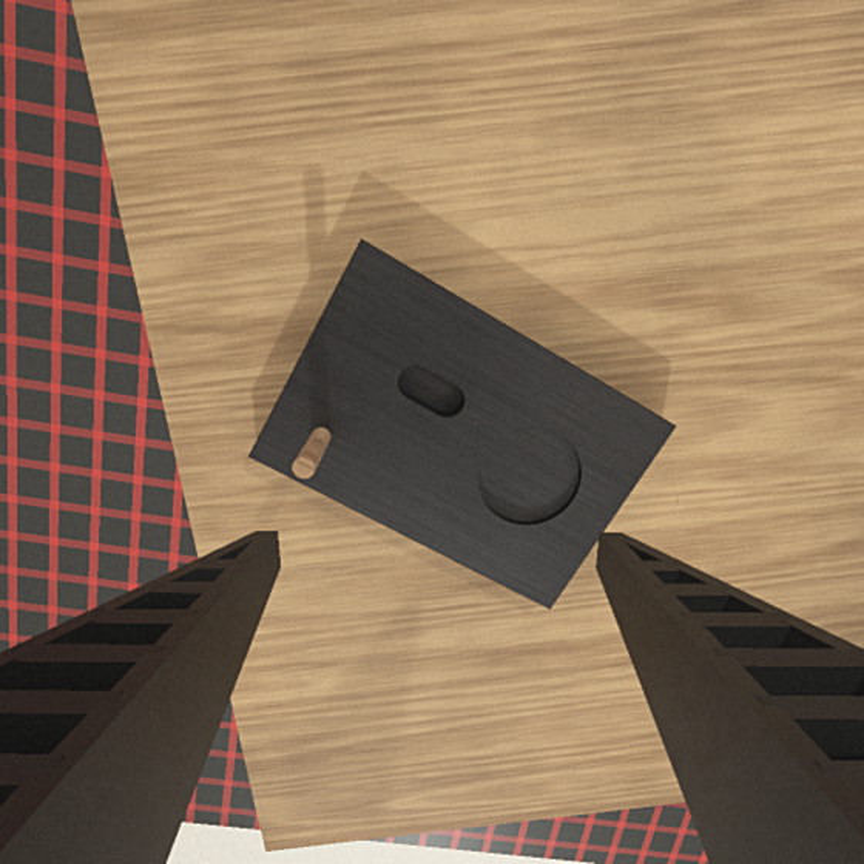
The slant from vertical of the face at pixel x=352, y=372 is 90°.
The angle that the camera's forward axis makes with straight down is 15°.
